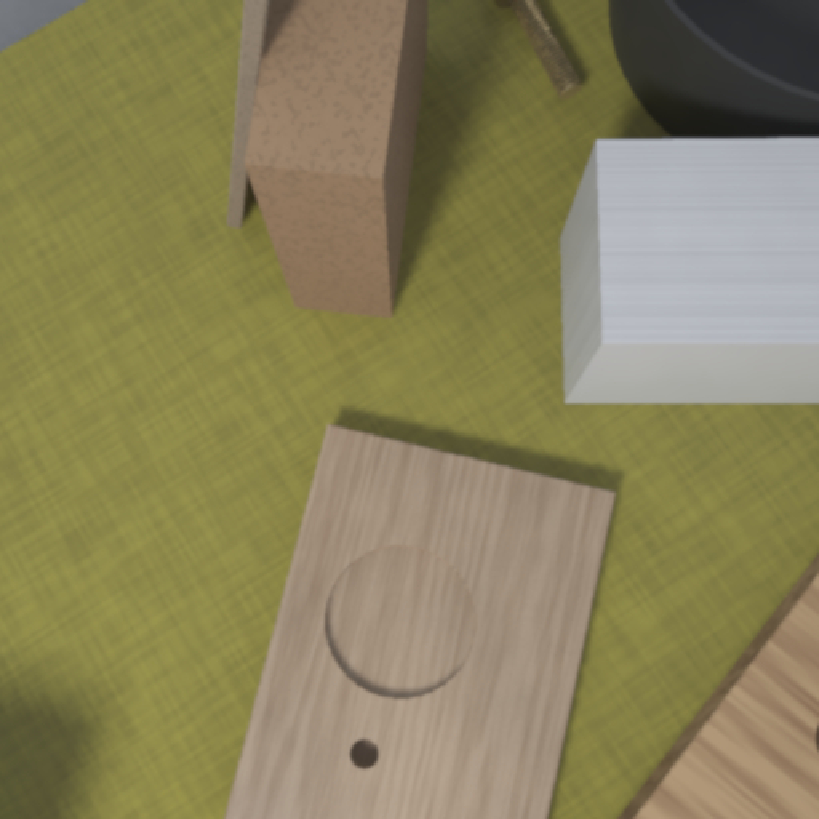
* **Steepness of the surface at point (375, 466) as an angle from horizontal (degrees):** 0
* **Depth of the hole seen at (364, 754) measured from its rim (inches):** 0.4
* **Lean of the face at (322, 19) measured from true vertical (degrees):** 90
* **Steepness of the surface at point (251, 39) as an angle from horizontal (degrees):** 90
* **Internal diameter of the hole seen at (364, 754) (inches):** 0.3
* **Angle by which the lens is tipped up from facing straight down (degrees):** 13
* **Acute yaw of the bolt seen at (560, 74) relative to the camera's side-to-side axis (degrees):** 66
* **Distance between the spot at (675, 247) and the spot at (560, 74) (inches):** 3.7
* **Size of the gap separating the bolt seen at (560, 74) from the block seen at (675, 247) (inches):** 1.7
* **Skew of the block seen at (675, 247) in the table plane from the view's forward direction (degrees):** 89
